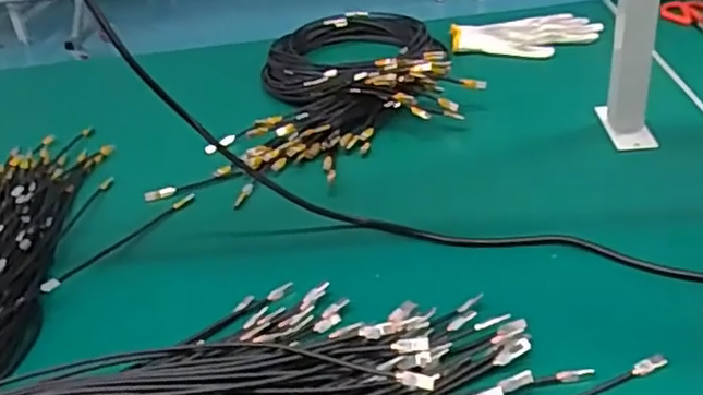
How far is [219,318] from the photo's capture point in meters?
0.565

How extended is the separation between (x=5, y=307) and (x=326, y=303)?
0.887ft

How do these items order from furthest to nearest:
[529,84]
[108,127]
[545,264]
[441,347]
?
[108,127], [529,84], [545,264], [441,347]

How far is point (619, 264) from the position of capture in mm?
562

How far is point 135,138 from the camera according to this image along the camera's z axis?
88.6cm

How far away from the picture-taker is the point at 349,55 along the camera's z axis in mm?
989

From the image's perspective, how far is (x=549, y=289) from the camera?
541 millimetres

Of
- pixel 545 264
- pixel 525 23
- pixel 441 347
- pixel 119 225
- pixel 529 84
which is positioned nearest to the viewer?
pixel 441 347

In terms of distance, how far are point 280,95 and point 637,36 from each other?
1.479 ft

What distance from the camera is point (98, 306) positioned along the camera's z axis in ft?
1.917

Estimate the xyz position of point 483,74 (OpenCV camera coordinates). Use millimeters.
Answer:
(156, -145, 827)

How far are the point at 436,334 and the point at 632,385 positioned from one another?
0.432ft

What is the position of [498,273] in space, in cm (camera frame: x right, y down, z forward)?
(12.0, 6.2, 57.2)

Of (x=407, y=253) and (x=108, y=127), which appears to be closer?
(x=407, y=253)

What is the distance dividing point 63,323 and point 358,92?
0.421 metres

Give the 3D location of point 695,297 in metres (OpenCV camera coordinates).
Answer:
(0.252, 0.073, 0.512)

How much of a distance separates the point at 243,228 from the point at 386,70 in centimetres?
26.0

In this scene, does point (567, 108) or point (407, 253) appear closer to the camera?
point (407, 253)

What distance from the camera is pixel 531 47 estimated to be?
0.961m

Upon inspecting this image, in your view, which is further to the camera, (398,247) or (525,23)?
(525,23)

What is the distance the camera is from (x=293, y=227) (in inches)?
26.26

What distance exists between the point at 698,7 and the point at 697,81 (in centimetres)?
17.8

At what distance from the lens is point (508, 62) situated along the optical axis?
84.5cm
